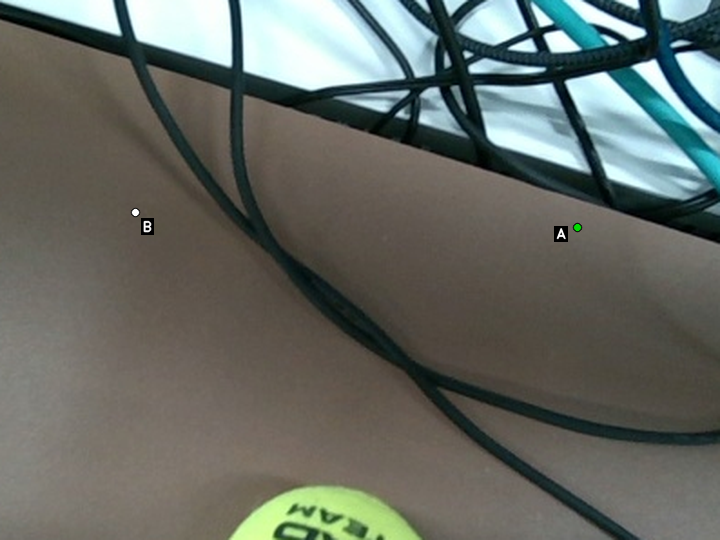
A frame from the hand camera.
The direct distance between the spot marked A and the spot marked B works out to 7 inches.
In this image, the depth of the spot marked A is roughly 11 inches.
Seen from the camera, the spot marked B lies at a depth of 10 inches.
